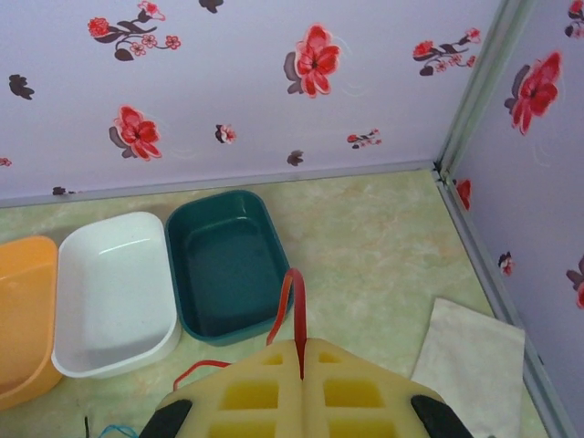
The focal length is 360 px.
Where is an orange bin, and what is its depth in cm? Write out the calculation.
Location: (29, 362)
Edge pixels: (31, 236), (31, 399)
Size in the image = 399 - 236 = 163 px
Real size ≈ 24.0 cm
Depth = focal length · real size / size in the image = 360 · 24.0 / 163 = 53.0 cm
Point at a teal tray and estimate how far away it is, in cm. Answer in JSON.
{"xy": [230, 265], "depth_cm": 59.2}
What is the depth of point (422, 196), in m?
0.67
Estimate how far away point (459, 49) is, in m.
0.56
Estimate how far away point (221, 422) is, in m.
0.06
